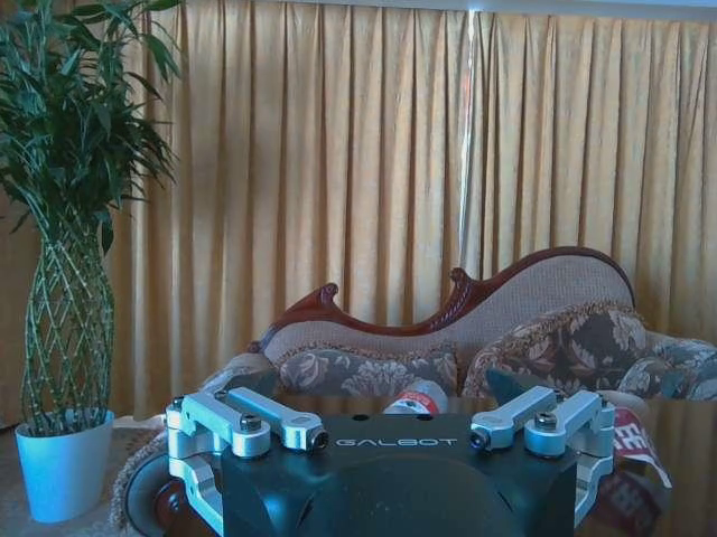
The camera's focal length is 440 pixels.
Operator: Where along the depth axis is the point at (410, 44), counting from the camera? A rough figure will do.
Robot: 2.4 m
Operator: Where along the depth axis is the point at (438, 298), counting from the camera? A rough figure will do.
Robot: 2.5 m
Operator: Where along the depth axis is the point at (496, 118), counting from the camera? A rough figure will do.
Robot: 2.5 m
Operator: Where along the depth axis is the point at (171, 16), counting from the camera? A rough figure will do.
Robot: 2.3 m
